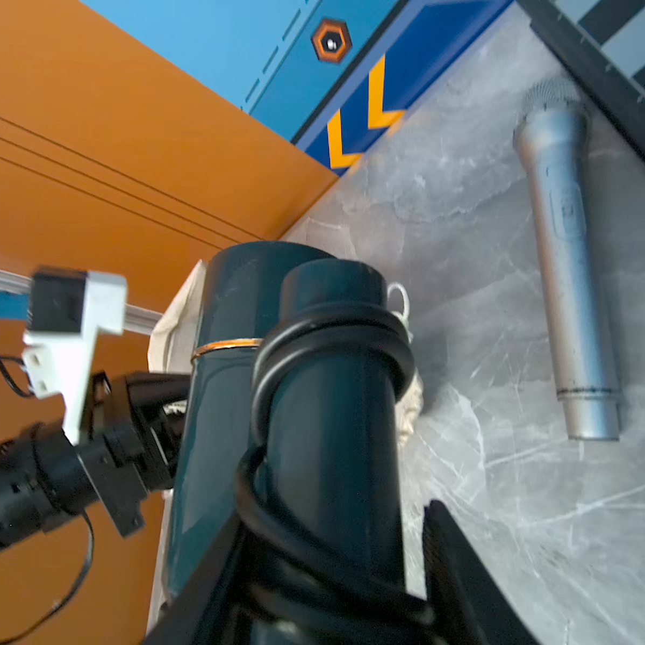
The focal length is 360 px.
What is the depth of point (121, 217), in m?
0.630
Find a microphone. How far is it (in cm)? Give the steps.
Pixel: (552, 130)
Endpoints: (545, 79), (586, 439)
Apparent size = sqrt((586 - 545)^2 + (439 - 79)^2) = 362 px
Actual size: about 22.8 cm
Distance = focal length * actual size / apparent size = 360 * 22.8 / 362 = 22.7 cm
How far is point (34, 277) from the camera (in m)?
0.188
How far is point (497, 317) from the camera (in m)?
0.289
